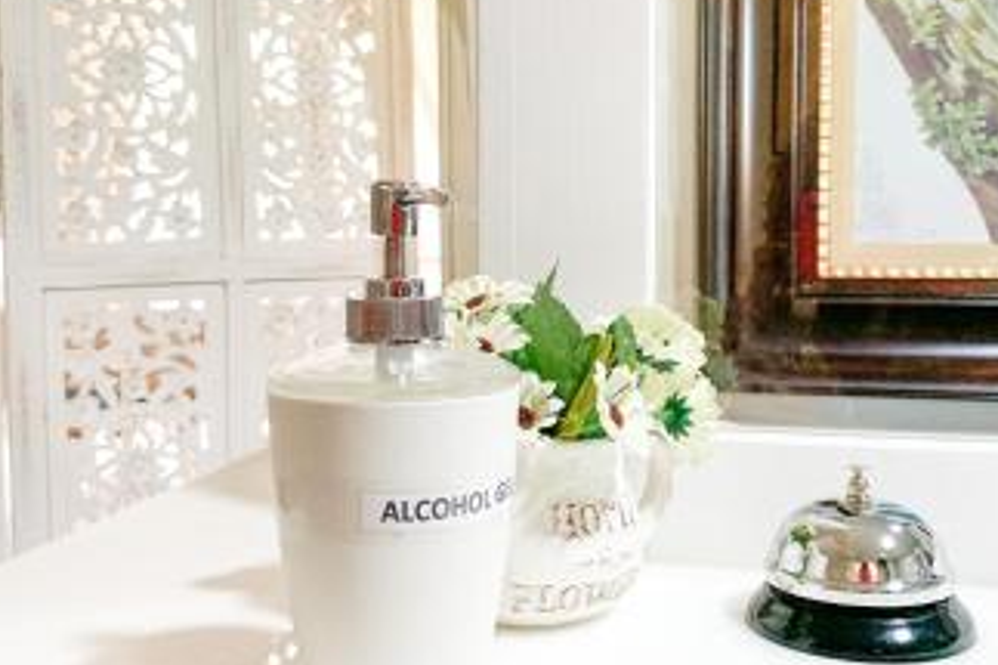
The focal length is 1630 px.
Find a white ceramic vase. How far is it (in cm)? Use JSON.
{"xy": [579, 527], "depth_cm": 62.4}
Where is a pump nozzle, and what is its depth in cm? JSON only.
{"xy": [400, 270], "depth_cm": 57.1}
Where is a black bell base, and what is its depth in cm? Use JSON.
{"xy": [863, 629], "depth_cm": 61.3}
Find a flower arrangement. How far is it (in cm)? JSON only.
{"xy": [591, 366], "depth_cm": 63.8}
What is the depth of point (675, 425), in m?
0.657
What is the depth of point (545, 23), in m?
0.750
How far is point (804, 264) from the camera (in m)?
0.735
